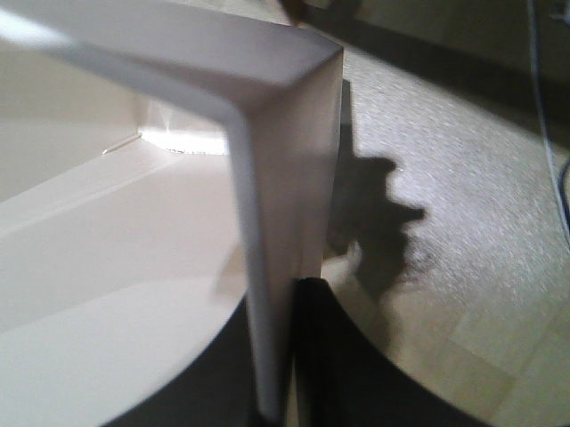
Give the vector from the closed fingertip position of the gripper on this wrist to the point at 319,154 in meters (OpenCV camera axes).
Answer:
(0.013, -0.048, 0.058)

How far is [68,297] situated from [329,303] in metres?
0.25

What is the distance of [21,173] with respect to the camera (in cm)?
41.9

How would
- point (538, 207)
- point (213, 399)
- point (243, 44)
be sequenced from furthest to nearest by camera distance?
point (538, 207) > point (243, 44) > point (213, 399)

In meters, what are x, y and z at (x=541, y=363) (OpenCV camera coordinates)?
(0.399, 0.260, 0.693)

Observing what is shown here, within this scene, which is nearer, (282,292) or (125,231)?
(282,292)

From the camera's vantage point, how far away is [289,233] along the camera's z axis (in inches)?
4.67

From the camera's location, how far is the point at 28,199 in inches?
16.14

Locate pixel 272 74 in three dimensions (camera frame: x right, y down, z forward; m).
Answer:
(-0.004, -0.036, 0.127)

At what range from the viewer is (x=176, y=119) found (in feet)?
1.95

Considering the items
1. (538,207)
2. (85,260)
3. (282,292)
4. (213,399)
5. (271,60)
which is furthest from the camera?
(538,207)

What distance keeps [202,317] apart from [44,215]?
0.638 ft

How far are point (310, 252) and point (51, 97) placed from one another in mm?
387

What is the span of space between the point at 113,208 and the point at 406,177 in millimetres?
473

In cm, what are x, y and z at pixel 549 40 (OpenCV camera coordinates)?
(40.5, -24.4, 68.4)

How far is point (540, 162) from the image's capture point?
0.67 m

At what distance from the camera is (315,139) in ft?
0.54

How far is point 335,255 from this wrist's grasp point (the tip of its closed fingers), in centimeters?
65.3

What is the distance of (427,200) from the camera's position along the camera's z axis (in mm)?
712

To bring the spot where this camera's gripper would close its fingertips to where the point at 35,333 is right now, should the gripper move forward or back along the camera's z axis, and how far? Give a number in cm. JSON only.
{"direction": "forward", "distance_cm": 14.1}

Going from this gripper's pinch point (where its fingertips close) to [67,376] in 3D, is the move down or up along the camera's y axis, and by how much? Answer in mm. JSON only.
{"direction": "down", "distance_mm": 67}

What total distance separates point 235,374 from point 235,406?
10mm

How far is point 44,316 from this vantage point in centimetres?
27.3

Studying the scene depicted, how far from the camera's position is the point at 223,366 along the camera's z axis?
0.07 meters

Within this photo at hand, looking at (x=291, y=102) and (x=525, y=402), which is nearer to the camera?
(x=291, y=102)
